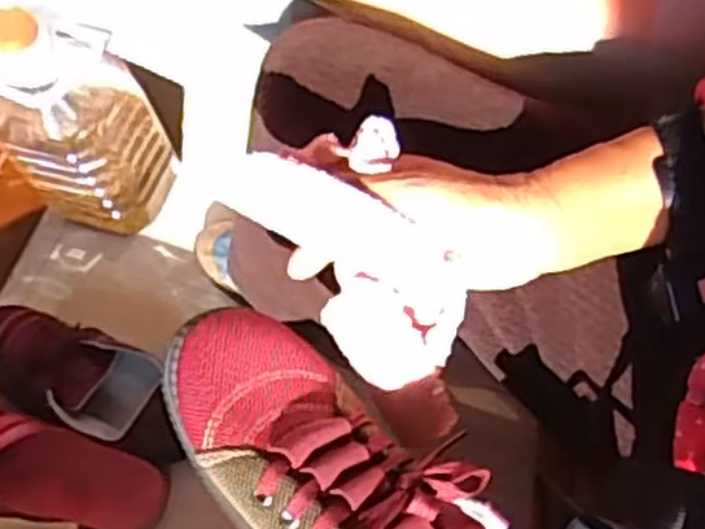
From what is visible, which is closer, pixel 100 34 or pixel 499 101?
pixel 499 101

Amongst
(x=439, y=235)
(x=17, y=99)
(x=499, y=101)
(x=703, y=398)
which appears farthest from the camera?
(x=17, y=99)

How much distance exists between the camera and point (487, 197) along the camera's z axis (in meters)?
0.439

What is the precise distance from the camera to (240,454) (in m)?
0.418

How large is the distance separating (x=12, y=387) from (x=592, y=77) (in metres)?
0.665

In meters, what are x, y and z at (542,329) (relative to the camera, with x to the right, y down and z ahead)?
(0.107, 0.037, 0.500)

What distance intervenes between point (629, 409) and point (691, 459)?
0.079 m

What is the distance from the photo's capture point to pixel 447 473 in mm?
414

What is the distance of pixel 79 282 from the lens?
1.053 meters

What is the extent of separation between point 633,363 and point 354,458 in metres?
0.165

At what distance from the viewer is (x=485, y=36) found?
0.619 meters

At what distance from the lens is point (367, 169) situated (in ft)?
1.499

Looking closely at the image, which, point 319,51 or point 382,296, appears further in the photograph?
point 319,51

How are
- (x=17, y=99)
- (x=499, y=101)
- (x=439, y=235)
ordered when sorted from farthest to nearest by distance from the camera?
(x=17, y=99)
(x=499, y=101)
(x=439, y=235)

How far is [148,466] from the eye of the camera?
91.6cm

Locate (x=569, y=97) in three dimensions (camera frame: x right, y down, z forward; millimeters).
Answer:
(134, -103, 556)

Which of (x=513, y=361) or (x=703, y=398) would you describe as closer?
(x=703, y=398)

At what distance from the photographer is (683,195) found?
0.420 metres

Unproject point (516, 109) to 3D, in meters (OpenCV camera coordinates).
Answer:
(0.094, -0.088, 0.520)

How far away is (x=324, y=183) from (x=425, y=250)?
2.42 inches

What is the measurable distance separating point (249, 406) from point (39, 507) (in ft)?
1.771

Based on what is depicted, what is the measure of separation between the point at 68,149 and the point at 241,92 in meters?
0.200

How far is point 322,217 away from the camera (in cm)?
44.8
